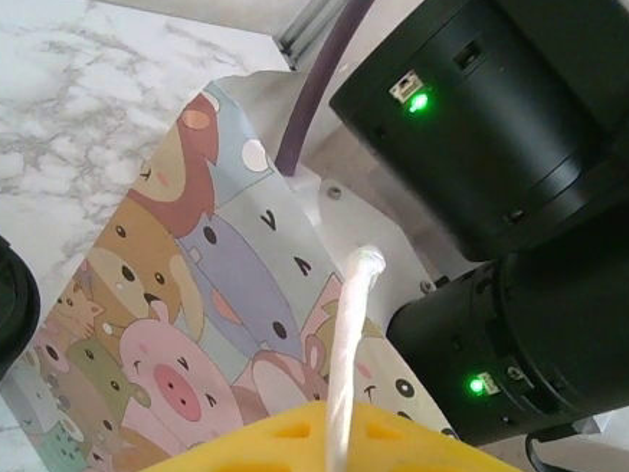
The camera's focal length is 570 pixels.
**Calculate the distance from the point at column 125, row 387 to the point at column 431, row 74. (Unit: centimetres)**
about 18.5 cm

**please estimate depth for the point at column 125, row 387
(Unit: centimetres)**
about 24.0 cm

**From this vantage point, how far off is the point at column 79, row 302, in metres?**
about 0.238 m

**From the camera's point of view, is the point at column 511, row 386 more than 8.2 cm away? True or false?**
true

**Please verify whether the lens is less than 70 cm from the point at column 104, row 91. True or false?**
true

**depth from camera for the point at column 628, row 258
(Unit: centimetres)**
about 13.1 cm

